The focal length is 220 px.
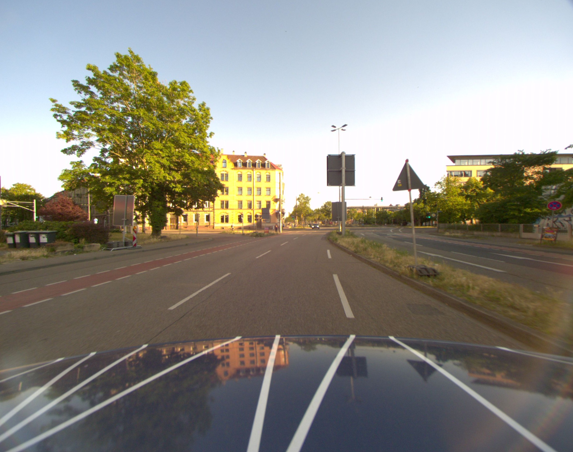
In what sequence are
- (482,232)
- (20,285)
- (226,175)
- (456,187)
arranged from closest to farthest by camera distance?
(20,285)
(482,232)
(456,187)
(226,175)

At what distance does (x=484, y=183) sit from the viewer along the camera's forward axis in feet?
139

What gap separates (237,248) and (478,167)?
83.8m

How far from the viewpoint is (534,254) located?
11.7m

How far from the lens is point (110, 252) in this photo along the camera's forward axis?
12975 mm

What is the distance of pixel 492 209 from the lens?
23789 mm

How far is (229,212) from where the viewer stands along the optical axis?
5413cm

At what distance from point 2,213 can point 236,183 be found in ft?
125

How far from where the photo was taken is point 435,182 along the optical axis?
38178 millimetres

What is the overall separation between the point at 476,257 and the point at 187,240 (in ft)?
70.8

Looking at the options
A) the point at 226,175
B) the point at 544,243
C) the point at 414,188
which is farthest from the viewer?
the point at 226,175

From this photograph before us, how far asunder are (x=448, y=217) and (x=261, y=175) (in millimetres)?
39556

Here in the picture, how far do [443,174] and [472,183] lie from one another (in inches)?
312

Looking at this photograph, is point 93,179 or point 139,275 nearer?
point 139,275

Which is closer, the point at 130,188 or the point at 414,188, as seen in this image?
the point at 414,188

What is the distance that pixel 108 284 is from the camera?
6.36 m

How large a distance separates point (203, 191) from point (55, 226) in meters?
11.6

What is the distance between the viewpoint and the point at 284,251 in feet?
44.2

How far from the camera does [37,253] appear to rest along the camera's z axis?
987 cm

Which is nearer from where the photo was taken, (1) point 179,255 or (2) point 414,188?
(2) point 414,188

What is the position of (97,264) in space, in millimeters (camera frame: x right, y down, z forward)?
(-8737, 1785, 9802)

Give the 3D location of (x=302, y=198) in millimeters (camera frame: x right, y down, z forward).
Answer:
(4687, -8429, 67916)

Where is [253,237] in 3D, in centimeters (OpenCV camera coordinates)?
(-432, 139, 2779)
